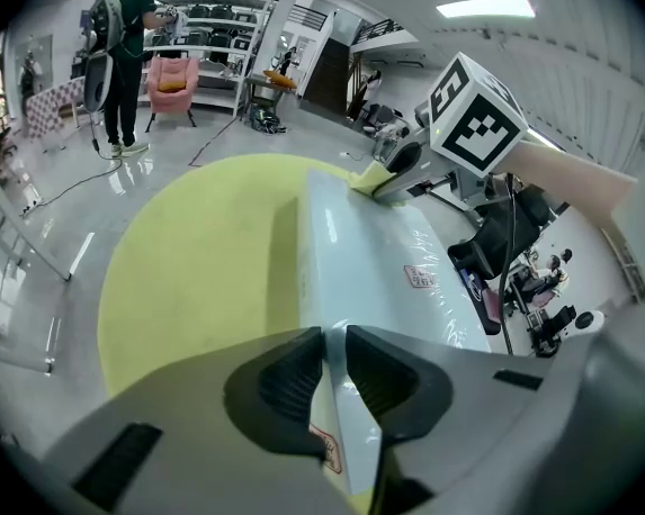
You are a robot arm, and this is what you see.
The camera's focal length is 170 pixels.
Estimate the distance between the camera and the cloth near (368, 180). roughly 21.5 cm
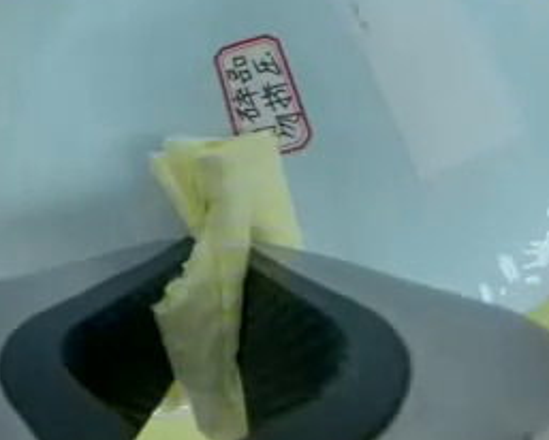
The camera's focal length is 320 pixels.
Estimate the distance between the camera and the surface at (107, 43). roughly 11.4 cm
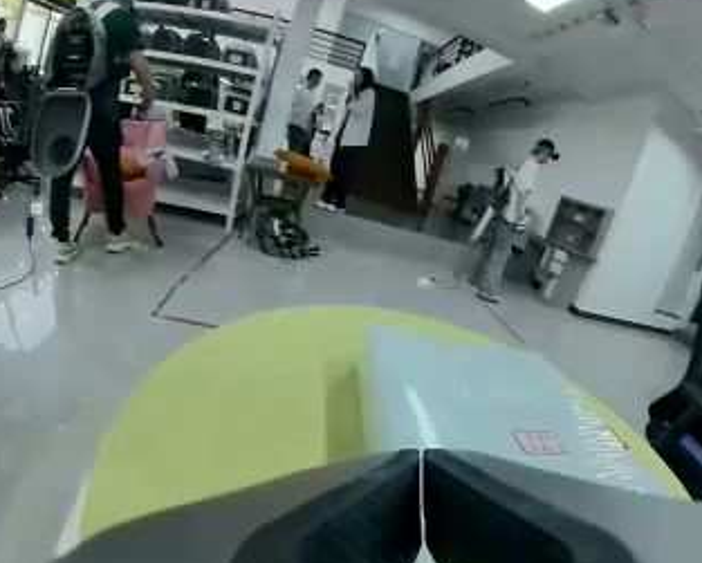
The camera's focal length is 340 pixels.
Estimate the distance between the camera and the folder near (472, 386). roughly 28.8 cm
